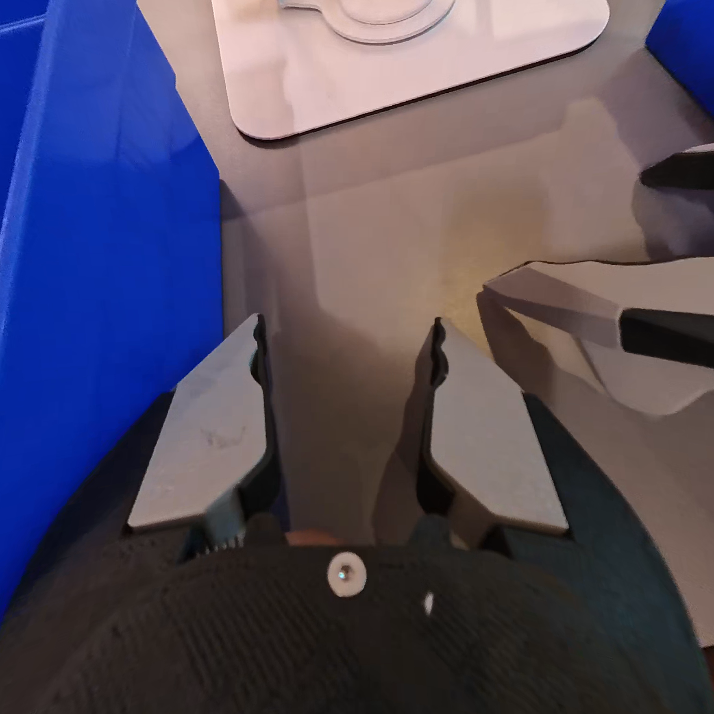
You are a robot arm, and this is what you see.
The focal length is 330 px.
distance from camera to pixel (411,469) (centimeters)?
Depth: 14.2 cm.
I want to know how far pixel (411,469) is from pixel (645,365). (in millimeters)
The distance is about 90 mm.
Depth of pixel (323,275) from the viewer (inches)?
Around 6.6 in.
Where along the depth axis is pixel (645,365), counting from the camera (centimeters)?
It's 11.1 cm away.
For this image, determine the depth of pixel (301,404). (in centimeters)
I'd say 15.3 cm.
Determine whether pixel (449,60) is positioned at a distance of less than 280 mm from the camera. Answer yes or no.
yes
